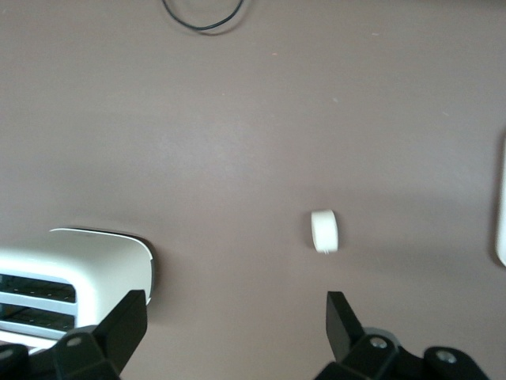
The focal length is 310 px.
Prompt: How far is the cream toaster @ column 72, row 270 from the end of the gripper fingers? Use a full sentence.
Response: Measured at the fingertips, my distance to the cream toaster @ column 72, row 270 is 330 mm.

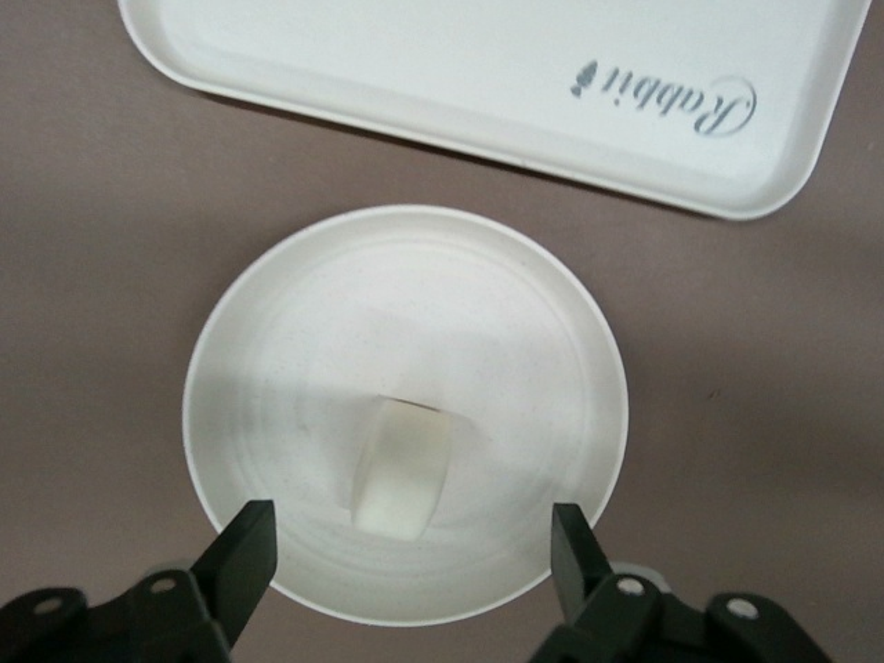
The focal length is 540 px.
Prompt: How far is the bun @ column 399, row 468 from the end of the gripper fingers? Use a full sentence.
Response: Measured at the fingertips, my distance to the bun @ column 399, row 468 is 64 mm.

